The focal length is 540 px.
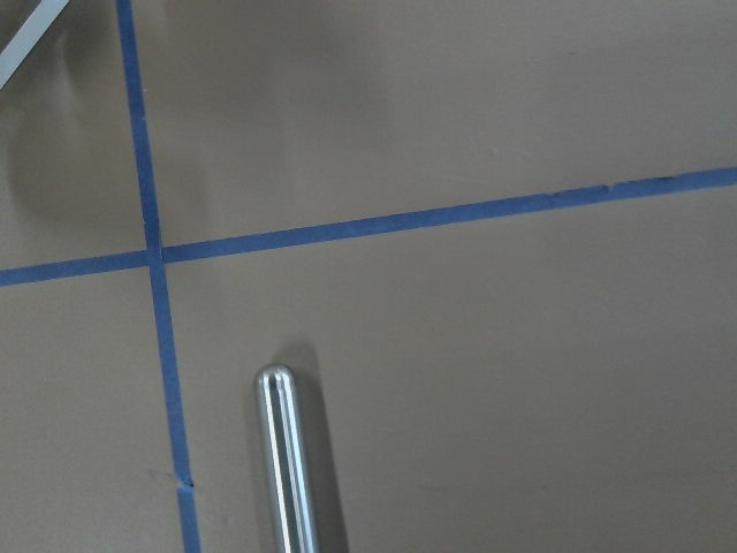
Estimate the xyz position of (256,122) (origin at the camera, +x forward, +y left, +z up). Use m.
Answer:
(0.316, 0.067, 0.093)

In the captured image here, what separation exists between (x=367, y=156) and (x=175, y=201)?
0.118 meters

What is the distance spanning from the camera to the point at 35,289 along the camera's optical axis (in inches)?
12.83

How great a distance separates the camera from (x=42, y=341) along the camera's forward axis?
12.79 inches

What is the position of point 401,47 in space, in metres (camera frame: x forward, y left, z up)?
(0.310, -0.019, 0.134)

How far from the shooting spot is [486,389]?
302 millimetres

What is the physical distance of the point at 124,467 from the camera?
0.319 metres

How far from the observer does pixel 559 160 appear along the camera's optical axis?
0.301m

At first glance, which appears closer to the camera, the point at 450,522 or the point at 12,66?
the point at 450,522

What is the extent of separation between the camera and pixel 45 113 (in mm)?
327

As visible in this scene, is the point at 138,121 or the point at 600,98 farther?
the point at 138,121

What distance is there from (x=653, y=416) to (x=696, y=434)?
2.4 centimetres

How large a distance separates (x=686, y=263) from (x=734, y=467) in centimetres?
11.4

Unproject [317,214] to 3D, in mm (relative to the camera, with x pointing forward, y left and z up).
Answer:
(312, 30, 38)

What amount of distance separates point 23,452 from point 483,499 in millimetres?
276

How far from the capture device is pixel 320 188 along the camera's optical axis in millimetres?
312

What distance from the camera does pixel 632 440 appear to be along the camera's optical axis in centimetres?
29.4

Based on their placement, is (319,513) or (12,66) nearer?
(319,513)

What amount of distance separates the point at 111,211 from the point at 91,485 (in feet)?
0.542

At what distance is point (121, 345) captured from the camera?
0.321 m

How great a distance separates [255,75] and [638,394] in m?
0.284
